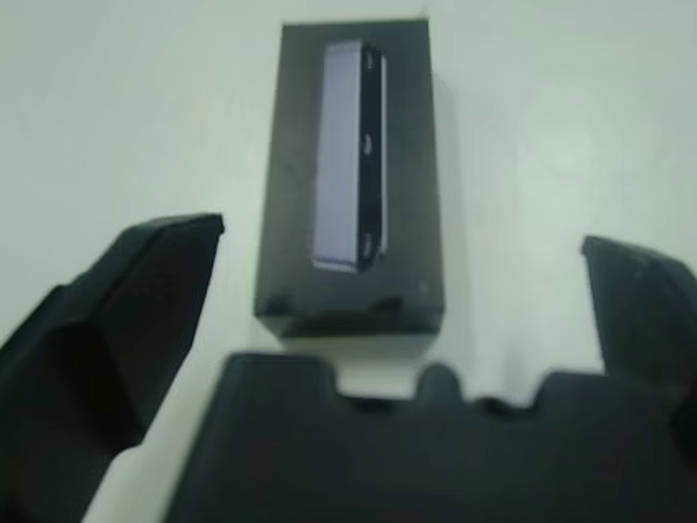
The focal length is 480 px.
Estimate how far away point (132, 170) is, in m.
0.189
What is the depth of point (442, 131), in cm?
18.5
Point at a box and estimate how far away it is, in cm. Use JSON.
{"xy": [350, 259], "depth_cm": 14.4}
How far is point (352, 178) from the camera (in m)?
0.153
